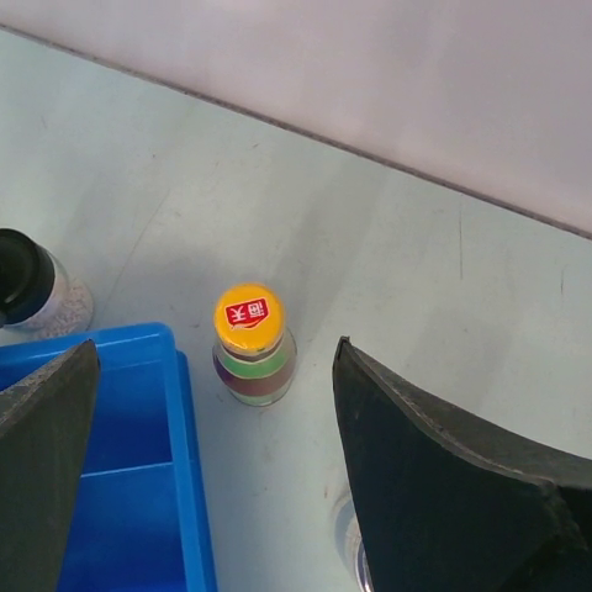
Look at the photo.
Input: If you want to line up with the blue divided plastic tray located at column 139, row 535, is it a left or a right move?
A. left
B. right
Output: A
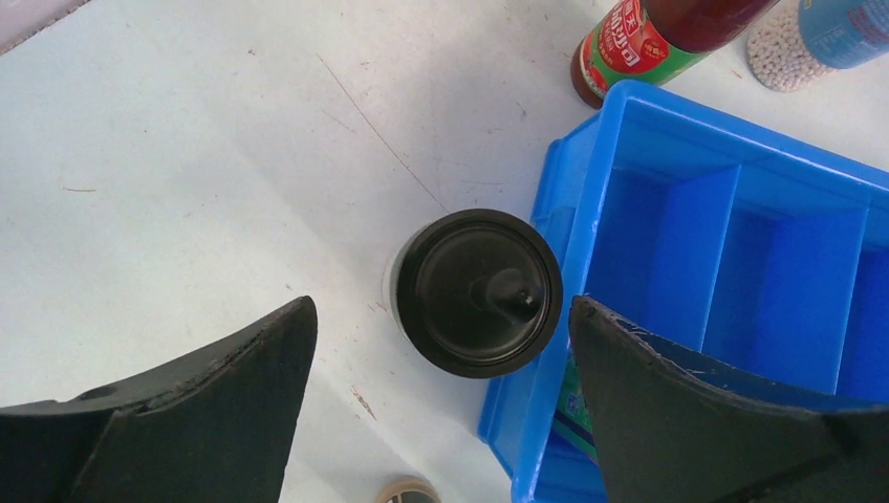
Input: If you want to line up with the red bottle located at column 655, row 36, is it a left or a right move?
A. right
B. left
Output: A
